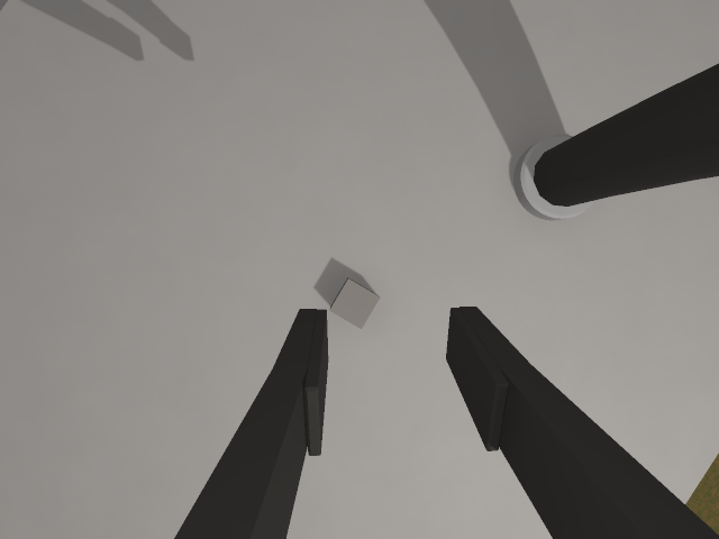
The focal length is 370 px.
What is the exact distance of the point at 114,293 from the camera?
394 millimetres

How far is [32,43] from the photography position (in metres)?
0.387

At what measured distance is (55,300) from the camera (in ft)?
1.285

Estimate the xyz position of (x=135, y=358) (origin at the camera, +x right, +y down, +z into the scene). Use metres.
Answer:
(-0.238, 0.095, 0.396)

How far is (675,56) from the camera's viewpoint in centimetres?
42.2

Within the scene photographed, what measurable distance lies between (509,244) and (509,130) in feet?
0.412

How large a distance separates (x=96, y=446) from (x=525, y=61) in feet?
2.046

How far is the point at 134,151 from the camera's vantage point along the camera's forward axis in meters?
0.394

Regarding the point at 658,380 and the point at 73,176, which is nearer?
the point at 73,176

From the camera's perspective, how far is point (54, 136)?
0.389 m

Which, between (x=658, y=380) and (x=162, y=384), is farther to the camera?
(x=658, y=380)

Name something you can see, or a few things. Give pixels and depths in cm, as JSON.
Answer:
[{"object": "cube", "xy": [354, 303], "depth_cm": 37.0}]

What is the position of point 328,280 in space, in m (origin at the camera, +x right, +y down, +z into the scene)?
(-0.034, 0.012, 0.406)

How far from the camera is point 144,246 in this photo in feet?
1.297

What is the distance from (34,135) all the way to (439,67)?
0.434 meters

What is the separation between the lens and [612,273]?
42.2cm

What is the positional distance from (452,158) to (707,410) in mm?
412
